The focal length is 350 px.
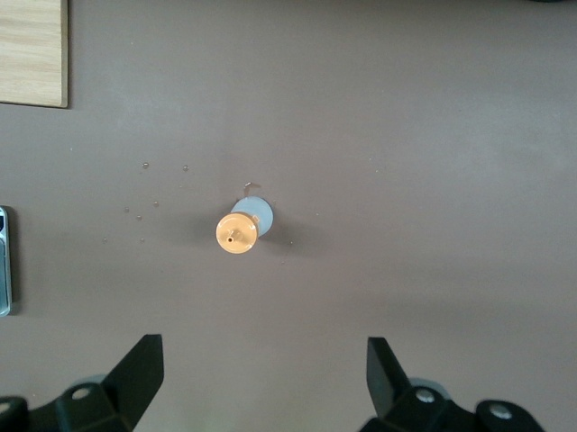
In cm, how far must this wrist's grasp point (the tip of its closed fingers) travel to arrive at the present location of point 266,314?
48.4

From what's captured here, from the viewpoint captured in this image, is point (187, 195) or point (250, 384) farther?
point (250, 384)

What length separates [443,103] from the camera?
1.875ft

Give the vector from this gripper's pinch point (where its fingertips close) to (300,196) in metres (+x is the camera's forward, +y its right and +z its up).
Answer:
(0.436, 0.028, 0.096)

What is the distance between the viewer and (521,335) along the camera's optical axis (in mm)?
627

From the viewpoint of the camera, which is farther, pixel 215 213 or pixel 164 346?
pixel 164 346

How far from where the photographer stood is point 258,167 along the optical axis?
1.948ft

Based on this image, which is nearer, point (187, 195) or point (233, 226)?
point (233, 226)

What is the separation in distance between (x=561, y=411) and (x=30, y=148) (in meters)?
1.071

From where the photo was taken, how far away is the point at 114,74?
0.577 m

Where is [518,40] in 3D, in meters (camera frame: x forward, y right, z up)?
(0.554, 0.366, 0.285)

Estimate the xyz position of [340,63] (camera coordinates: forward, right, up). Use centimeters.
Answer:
(56.6, 8.1, 25.1)

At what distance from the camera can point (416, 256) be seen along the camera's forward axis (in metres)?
0.610

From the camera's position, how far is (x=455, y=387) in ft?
2.117

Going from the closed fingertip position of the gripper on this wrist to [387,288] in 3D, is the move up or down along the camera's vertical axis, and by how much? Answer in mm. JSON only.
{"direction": "down", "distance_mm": 67}

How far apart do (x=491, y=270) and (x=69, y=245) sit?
75.3cm

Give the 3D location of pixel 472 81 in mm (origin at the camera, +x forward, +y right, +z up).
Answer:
(565, 297, 223)

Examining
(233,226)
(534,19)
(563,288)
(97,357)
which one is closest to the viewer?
(233,226)

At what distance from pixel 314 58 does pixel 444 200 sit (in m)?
0.322

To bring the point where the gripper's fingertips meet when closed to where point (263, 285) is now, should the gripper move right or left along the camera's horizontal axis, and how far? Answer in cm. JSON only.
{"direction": "left", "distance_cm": 3.8}

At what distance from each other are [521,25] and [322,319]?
586 millimetres

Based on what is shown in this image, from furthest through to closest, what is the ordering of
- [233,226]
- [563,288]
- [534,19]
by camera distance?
[563,288] > [534,19] > [233,226]

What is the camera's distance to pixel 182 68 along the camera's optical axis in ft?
1.879

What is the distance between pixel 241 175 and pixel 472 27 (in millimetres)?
444

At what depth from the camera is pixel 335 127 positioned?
581mm

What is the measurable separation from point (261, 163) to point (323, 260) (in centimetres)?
20.1

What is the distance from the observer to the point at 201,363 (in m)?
0.650
